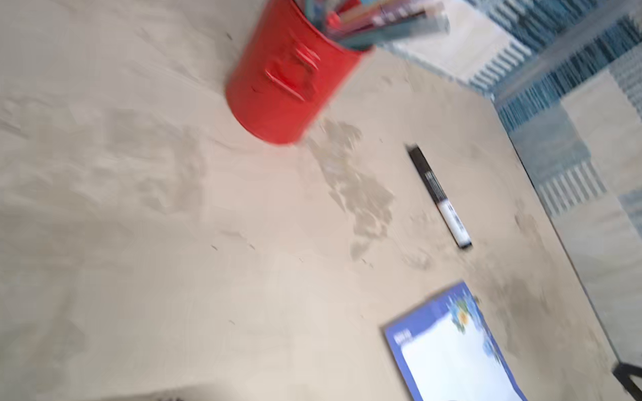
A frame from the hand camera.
Q1. How far does the surface at x=302, y=4 lie from the point of view of this shot, in meters? Answer in a sentence.
A1. Its depth is about 0.250 m.

Q2. Which is more close to camera, the surface at x=480, y=335 or the surface at x=634, y=289? Answer in a sentence.
A2. The surface at x=480, y=335 is the nearer one.

Q3. What distance separates the surface at x=259, y=341 from the camera, in meters? Tell me briefly.
A3. Approximately 0.238 m.

Q4. Depth of the surface at x=482, y=91 from the viewer, in meters? Tell me briefly.
A4. 0.785 m.

Q5. Give the depth of the surface at x=615, y=237 relative to the camera. Measure in meters. Tell me briefly.
A5. Close to 0.632 m.

Q6. What distance separates the surface at x=569, y=317 from the camera, in meters? Tell me briefly.
A6. Roughly 0.533 m from the viewpoint.

